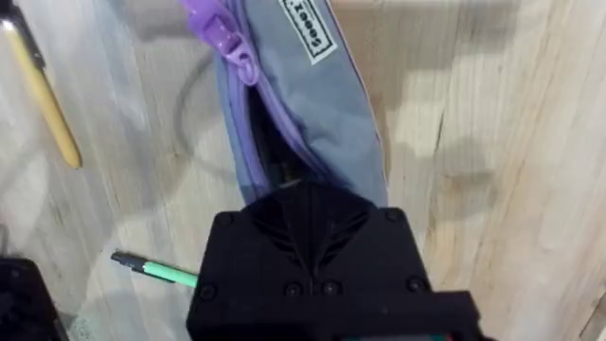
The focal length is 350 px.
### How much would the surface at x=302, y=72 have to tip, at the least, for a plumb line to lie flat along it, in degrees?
44

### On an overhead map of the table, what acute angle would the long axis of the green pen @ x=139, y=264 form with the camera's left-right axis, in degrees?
18

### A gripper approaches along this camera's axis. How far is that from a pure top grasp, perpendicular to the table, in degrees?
26

